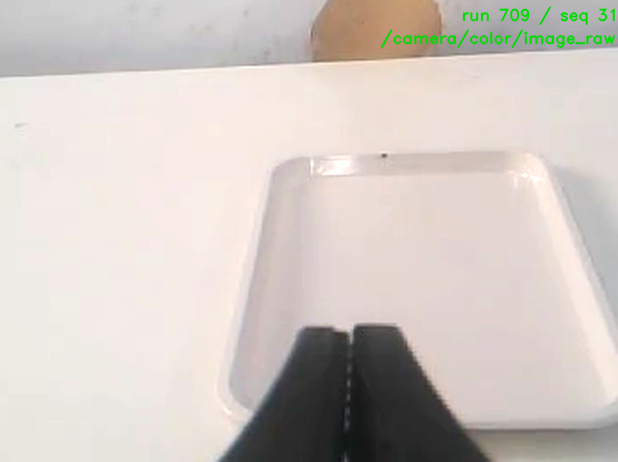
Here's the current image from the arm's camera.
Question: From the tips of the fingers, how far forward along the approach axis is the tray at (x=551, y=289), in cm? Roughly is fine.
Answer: 29 centimeters

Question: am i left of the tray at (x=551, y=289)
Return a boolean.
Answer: true

